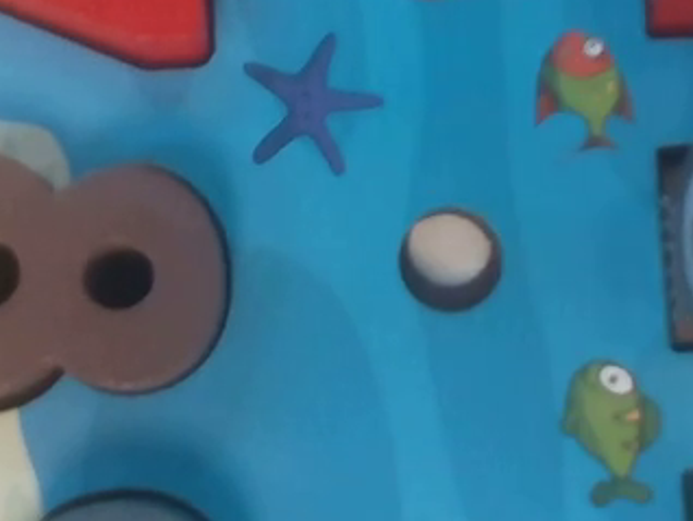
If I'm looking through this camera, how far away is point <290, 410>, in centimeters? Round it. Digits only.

15

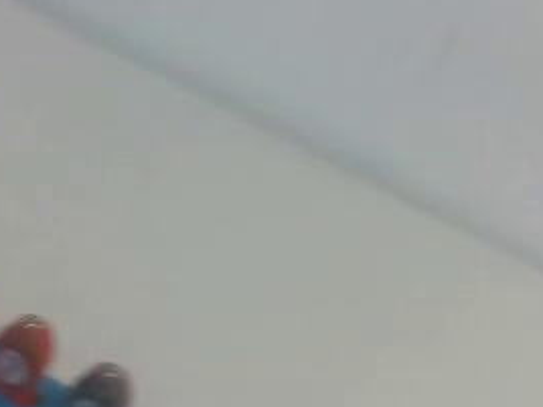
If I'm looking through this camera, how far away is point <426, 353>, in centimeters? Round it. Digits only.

59

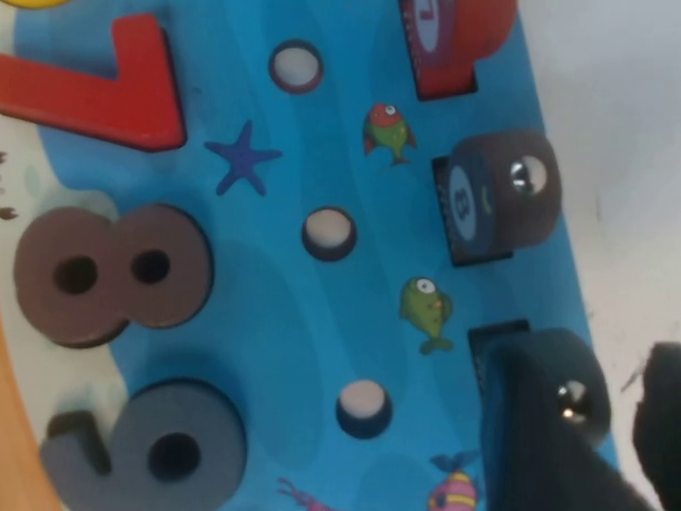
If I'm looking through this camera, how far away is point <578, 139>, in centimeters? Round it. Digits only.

16

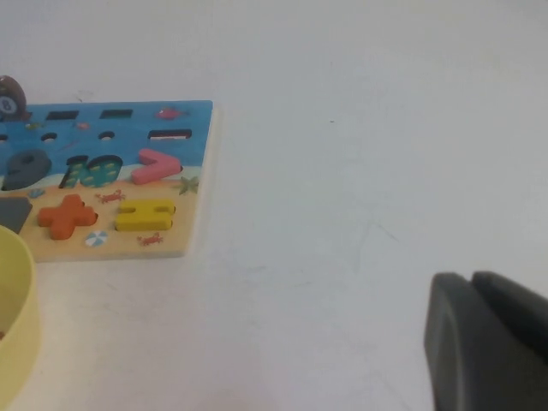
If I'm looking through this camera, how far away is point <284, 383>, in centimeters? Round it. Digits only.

23

